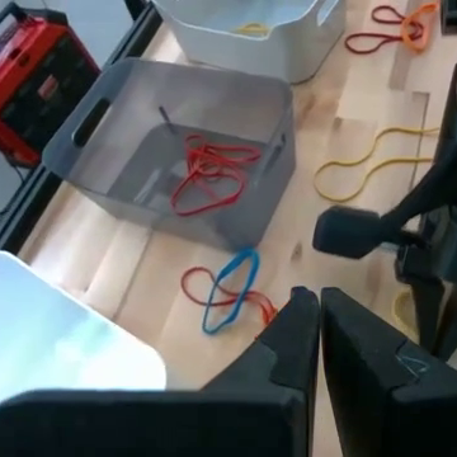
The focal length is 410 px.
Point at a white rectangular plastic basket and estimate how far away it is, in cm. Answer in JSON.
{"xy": [222, 42], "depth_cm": 43.8}
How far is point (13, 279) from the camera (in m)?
0.316
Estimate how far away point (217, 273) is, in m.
0.358
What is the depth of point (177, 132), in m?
0.444
